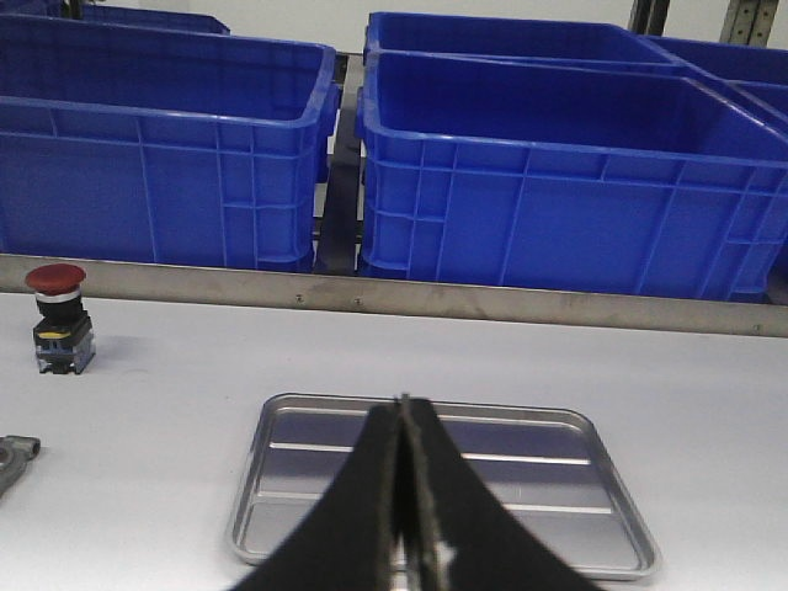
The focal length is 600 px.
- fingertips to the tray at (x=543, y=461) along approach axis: 24.4 cm.
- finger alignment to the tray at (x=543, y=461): 9.8 cm to the right; 18.6 cm down.
